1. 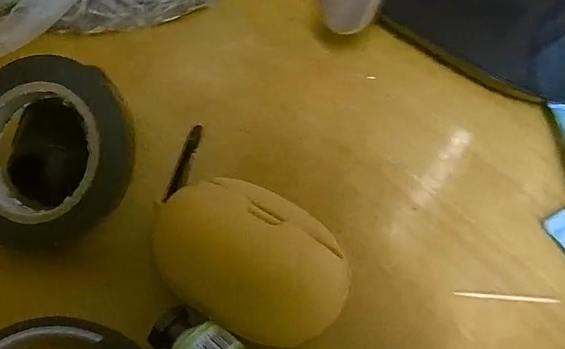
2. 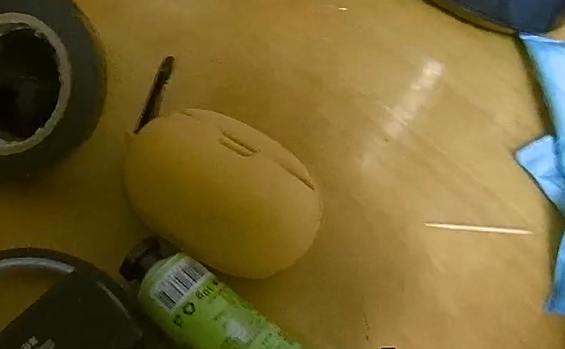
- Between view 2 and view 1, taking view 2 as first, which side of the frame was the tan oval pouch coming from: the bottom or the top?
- The top
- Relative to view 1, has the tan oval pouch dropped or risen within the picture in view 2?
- Risen
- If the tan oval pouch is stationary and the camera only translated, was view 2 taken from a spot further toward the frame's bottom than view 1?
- Yes
